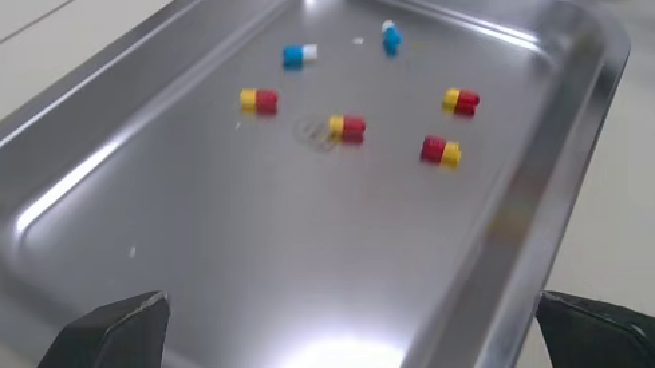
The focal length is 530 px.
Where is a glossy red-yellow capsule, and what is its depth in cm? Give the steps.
Position in the image: (260, 101)
Edges: (240, 101), (276, 101)
Size in the image = 276 - 240 = 36 px
Actual size ~ 1.8 cm
Depth = focal length * actual size / size in the image = 530 * 1.8 / 36 = 26.5 cm
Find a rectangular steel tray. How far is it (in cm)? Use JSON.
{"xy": [352, 285], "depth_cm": 19.4}
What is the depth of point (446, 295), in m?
0.191
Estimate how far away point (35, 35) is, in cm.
26.9
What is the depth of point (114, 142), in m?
0.229
